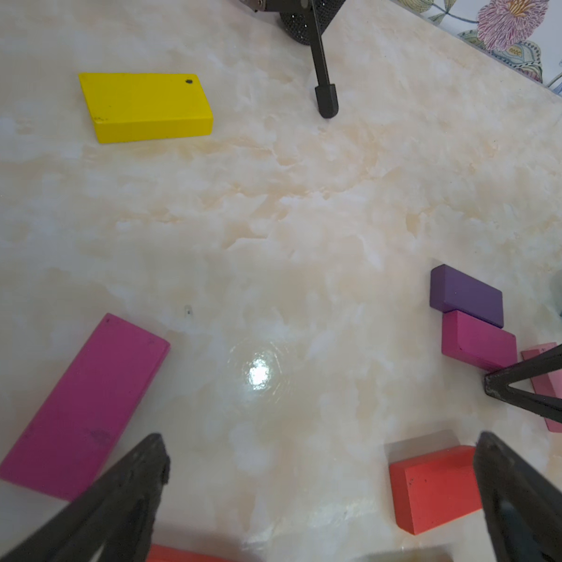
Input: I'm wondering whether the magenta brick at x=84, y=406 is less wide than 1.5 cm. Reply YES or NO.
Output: NO.
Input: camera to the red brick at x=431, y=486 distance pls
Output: Close to 17.2 cm.
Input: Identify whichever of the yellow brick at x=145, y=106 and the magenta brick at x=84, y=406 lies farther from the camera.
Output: I think the yellow brick.
